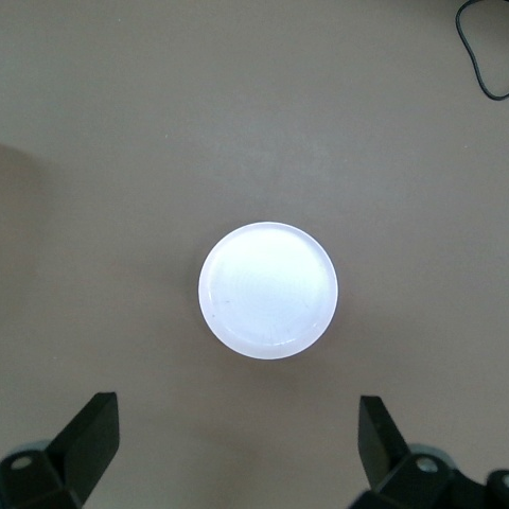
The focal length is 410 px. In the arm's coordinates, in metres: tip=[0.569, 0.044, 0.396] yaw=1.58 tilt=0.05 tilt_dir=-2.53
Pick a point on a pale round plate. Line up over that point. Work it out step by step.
Pale round plate: pixel (268, 283)
Going straight down, the gripper lands at: (268, 279)
Gap right in the picture: about 0.001 m
Gap up in the picture: about -0.006 m
Picture right, in the arm's axes = (cos(yaw), sin(yaw)) = (cos(1.58), sin(1.58)) = (-0.009, 1.000)
Picture up, in the arm's axes = (-sin(yaw), cos(yaw)) = (-1.000, -0.009)
Move = gap right * picture right + gap up * picture up = 0.001 * (-0.009, 1.000) + (-0.006) * (-1.000, -0.009) = (0.006, 0.001) m
New position = tip + move = (0.569, 0.044) + (0.006, 0.001) = (0.575, 0.045) m
Distance to move = sqrt(0.006^2 + 0.001^2) = 0.006 m
Already lined up (within 0.02 m)? 0.006 < 0.02, so yes
